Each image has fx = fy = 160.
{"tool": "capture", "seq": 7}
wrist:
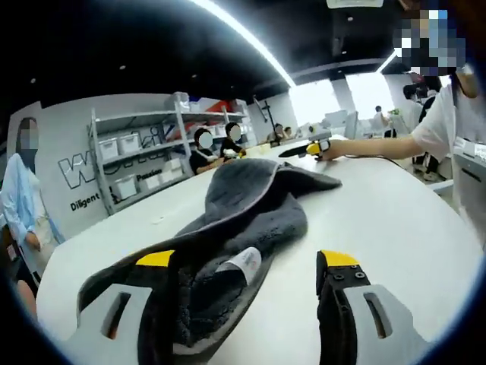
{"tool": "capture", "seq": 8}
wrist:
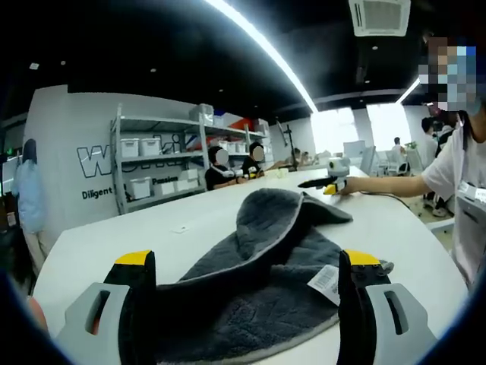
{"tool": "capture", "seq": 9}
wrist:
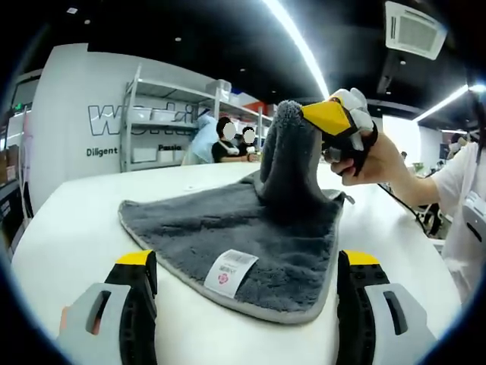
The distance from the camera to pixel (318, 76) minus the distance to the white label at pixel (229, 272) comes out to 2.46m.
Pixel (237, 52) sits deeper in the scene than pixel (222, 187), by 1.76m.
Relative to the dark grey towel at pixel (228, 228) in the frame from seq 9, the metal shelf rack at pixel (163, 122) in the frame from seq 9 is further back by 1.71m.
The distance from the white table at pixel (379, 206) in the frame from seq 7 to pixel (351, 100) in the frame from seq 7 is 6.13m.
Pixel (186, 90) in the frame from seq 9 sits 2.05m from the camera.
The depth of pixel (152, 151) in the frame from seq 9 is 2.06m.
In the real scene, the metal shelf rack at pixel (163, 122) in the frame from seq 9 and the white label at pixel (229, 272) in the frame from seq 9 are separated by 2.31m, point to point.
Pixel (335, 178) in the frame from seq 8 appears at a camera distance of 0.50m.
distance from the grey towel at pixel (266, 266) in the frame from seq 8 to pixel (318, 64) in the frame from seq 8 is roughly 3.88m
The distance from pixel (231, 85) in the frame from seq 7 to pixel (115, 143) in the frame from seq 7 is 3.70m.
